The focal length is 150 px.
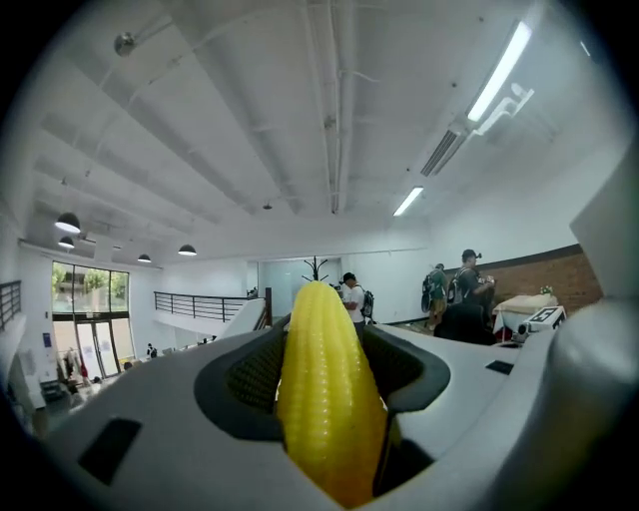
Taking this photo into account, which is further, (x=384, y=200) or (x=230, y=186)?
(x=384, y=200)

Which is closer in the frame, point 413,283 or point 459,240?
point 459,240

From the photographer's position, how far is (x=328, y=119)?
5.288ft

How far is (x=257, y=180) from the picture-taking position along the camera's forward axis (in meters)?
2.966

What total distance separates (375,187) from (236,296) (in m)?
5.095

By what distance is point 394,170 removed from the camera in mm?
2622

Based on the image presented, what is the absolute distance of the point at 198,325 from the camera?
414.2 cm

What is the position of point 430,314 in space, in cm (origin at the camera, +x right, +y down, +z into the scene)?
(268.2, 147.4, 307.1)

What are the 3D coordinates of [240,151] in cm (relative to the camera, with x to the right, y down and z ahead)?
(-138.8, -178.4, 211.2)

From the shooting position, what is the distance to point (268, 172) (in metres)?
2.554

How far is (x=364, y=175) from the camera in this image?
286.9cm

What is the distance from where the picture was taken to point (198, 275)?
452.1 cm

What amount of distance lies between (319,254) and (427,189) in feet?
10.895

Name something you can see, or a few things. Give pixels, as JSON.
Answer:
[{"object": "corn cob", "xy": [326, 399]}]

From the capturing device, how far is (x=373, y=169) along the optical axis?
2.671 metres

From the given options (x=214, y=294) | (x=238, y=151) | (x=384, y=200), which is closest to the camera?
(x=238, y=151)

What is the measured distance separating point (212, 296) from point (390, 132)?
20.520 feet

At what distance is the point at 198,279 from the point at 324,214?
5.000 meters
